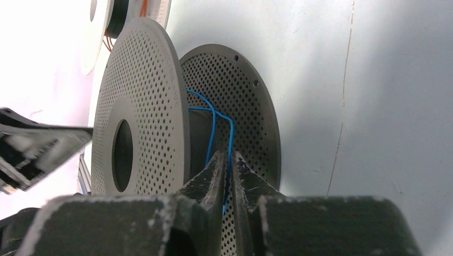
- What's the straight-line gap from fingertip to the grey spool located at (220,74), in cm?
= 7.4
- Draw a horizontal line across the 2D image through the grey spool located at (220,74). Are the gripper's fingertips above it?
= no
